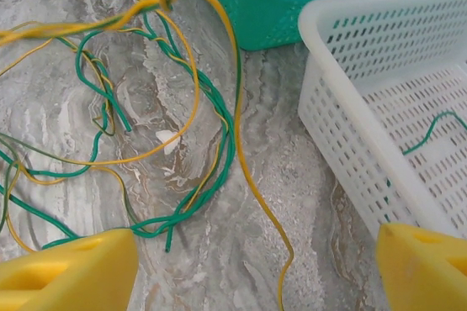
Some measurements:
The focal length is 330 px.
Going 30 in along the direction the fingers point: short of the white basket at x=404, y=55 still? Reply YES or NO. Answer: NO
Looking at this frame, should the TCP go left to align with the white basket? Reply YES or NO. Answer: NO
